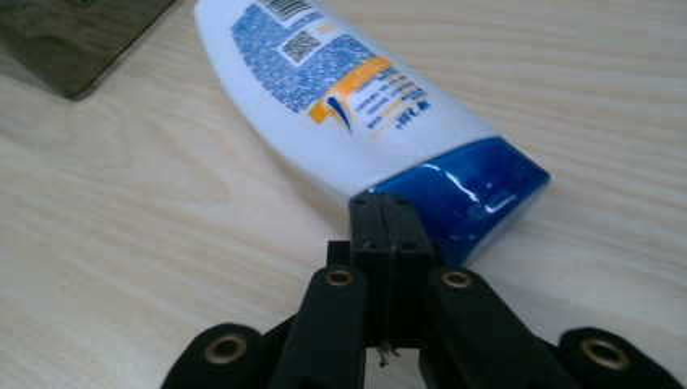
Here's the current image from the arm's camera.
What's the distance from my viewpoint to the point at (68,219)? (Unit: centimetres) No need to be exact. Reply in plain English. Relative to the camera, the point at (68,219) sits at a depth of 16 cm.
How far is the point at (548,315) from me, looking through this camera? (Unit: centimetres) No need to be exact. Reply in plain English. Relative to the camera, the point at (548,315) sits at a depth of 11 cm.
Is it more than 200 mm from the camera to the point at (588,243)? no
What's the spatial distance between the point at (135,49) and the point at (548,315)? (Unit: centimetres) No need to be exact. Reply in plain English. A straight line from the point at (135,49) to the point at (548,315) would be 24 cm long.
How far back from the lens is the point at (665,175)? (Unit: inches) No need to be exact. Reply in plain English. Measured from the camera, the point at (665,175) is 5 in away.
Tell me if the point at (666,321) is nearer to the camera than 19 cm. yes
